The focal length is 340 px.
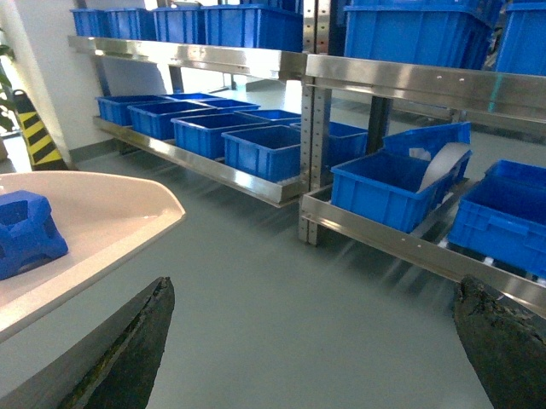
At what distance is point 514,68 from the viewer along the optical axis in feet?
2.720

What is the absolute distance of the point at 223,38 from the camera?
1.407 metres

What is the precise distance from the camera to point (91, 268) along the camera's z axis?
9.20 inches

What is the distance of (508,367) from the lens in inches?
3.02

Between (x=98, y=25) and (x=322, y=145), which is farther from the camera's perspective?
(x=98, y=25)

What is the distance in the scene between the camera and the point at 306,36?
1275 mm

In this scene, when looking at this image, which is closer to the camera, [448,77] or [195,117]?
[448,77]

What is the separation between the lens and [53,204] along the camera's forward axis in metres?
0.310

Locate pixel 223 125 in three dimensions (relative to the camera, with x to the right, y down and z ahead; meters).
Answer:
(-0.345, -0.559, 2.216)

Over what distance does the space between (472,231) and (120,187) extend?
116.0 cm

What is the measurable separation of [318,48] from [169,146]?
3.555 feet

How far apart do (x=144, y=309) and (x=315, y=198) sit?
1.396m

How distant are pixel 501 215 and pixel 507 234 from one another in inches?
2.66

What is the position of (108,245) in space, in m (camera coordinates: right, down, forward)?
(-0.138, 0.028, 0.281)

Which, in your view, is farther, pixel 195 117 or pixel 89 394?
pixel 195 117

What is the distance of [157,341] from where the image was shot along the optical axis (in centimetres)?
8.9

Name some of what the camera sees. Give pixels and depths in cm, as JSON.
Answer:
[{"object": "tray", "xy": [95, 214], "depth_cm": 31.0}, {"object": "curved white sheet", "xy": [444, 164], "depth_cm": 144.7}]

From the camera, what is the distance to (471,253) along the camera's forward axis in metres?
1.170
